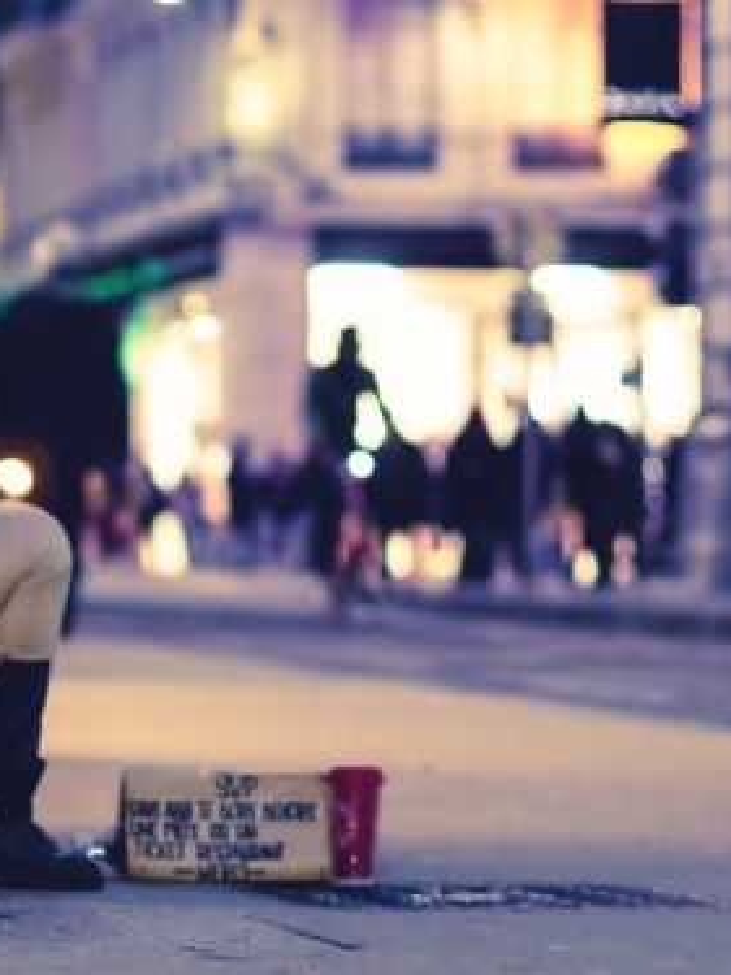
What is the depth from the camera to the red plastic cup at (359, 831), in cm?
947.7
